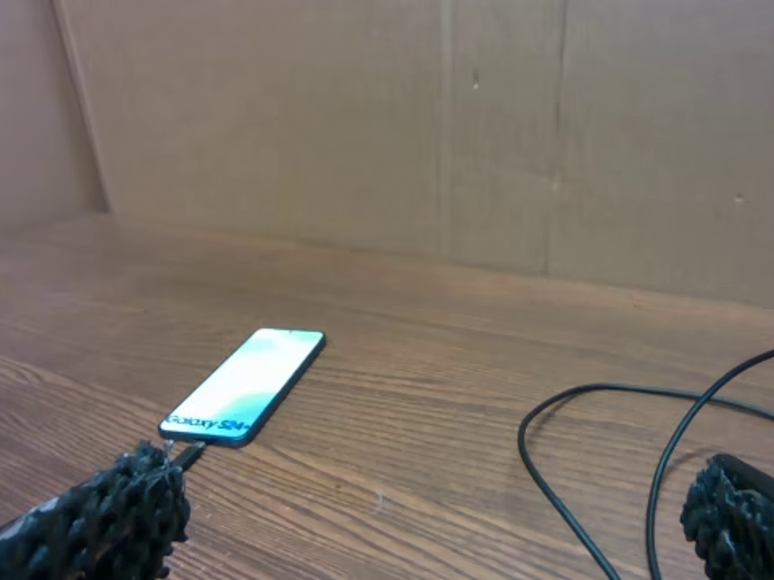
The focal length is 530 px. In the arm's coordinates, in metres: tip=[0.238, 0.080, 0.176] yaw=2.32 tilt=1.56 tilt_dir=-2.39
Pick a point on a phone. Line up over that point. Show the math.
Phone: at (221, 416)
Going straight down, the gripper lands: below the picture
Gap right in the picture ≈ -0.179 m
Gap up in the picture ≈ 0.248 m
Picture right, in the arm's axes = (cos(yaw), sin(yaw)) = (cos(2.32), sin(2.32)) = (-0.681, 0.732)
Picture up, in the arm's axes = (-sin(yaw), cos(yaw)) = (-0.732, -0.681)
Move = gap right · picture right + gap up · picture up = -0.179 · (-0.681, 0.732) + 0.248 · (-0.732, -0.681) = (-0.060, -0.300) m
New position = tip + move = (0.238, 0.080) + (-0.060, -0.300) = (0.178, -0.220) m
Distance to move = √((-0.060)² + (-0.300)²) = 0.306 m
Lined up before moving (within 0.02 m)? 0.306 ≥ 0.02, so no
